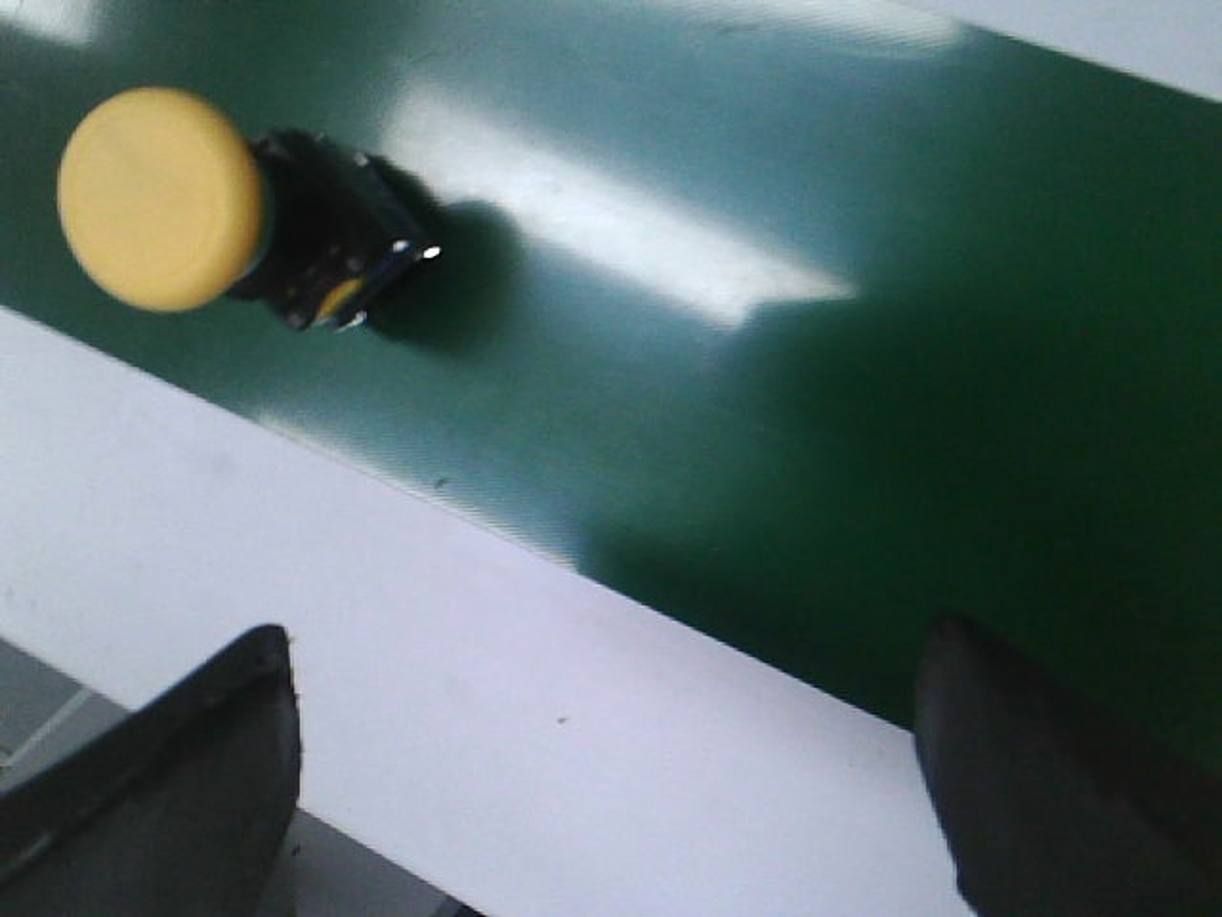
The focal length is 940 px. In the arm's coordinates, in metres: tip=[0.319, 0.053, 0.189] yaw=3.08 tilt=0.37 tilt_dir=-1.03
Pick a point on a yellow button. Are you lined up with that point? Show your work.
Yellow button: pixel (159, 176)
Spot straight below the gripper: (721, 546)
Gap right in the picture ≈ -0.078 m
Gap up in the picture ≈ 0.072 m
Picture right, in the arm's axes = (cos(yaw), sin(yaw)) = (cos(3.08), sin(3.08)) = (-0.998, 0.062)
Picture up, in the arm's axes = (-sin(yaw), cos(yaw)) = (-0.062, -0.998)
Move = gap right × picture right + gap up × picture up = -0.078 × (-0.998, 0.062) + 0.072 × (-0.062, -0.998) = (0.073, -0.077) m
New position = tip + move = (0.319, 0.053) + (0.073, -0.077) = (0.392, -0.024) m
Distance to move = √(0.073² + (-0.077)²) = 0.106 m
Lined up (within 0.02 m)? 0.106 ≥ 0.02, so no
